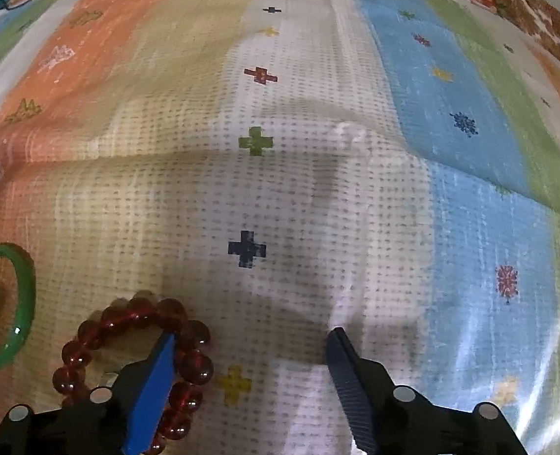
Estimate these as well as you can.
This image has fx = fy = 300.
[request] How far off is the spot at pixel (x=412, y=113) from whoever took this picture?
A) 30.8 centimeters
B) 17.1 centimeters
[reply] B)
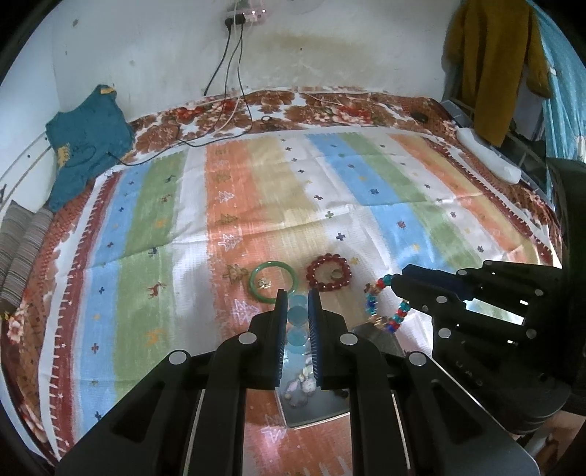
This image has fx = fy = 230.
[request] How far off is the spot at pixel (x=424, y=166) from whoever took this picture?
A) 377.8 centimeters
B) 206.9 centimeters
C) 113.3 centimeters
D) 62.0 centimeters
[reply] D)
